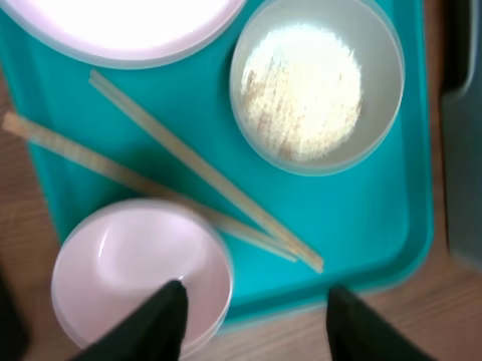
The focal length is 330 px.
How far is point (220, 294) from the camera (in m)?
0.24
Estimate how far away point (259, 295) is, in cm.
29.1
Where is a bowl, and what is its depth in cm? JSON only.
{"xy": [144, 244], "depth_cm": 25.8}
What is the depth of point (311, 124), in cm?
24.9
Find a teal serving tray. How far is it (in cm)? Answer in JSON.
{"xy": [358, 212], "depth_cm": 29.1}
